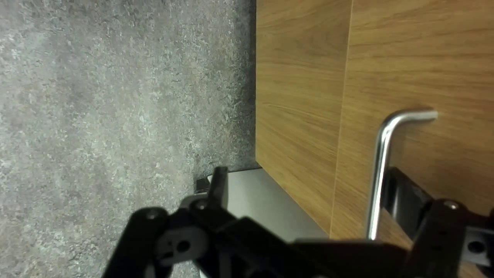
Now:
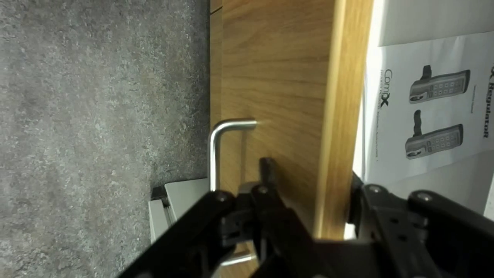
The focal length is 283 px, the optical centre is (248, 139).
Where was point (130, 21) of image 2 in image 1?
[172, 8]
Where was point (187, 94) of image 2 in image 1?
[230, 83]
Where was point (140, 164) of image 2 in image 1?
[183, 156]
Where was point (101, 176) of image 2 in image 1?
[145, 168]
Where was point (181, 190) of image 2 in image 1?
hidden
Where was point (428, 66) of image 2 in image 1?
out of view
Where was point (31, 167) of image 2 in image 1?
[79, 160]
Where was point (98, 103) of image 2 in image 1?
[142, 95]
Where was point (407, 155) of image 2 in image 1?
out of view
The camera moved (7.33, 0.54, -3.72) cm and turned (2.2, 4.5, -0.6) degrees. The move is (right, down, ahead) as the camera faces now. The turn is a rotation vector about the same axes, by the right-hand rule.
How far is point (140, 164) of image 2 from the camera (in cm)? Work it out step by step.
Match in image 1: (183, 156)
Lens distortion: small
With the camera's turn undone = (183, 156) rotated by (-2.2, -4.5, 0.6) degrees = (159, 167)
Shift in x = 159 - 140 = 19 px
Pixels from centre = 159 - 248 = -89 px
Depth = (focal length * move right - pixels from centre * move ahead) / shift = (283 * 7.33 - (-89) * (-3.72)) / 19 = (2074.39 - 331.08) / 19 = 1743.31 / 19 = 91.8 cm
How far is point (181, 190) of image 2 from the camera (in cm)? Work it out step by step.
Match in image 1: hidden, so can't triangulate
Depth by eye: about 90.4 cm
